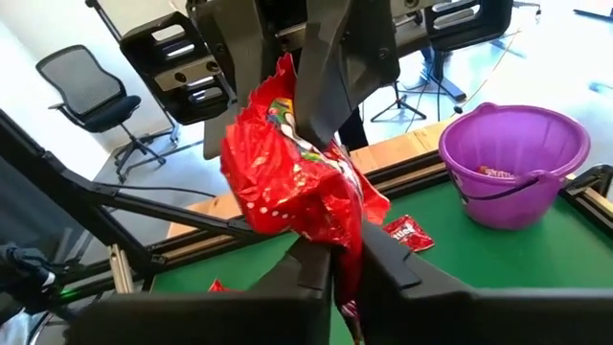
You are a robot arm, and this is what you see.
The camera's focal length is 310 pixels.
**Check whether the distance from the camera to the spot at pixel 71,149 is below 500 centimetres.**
Yes.

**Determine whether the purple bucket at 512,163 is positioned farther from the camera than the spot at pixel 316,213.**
Yes.

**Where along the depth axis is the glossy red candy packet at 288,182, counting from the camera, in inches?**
3.1 inches.

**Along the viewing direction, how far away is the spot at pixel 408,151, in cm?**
65.1 centimetres.

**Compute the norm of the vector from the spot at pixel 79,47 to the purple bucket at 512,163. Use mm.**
3421 millimetres.

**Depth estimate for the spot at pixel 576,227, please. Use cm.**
42.6 centimetres.

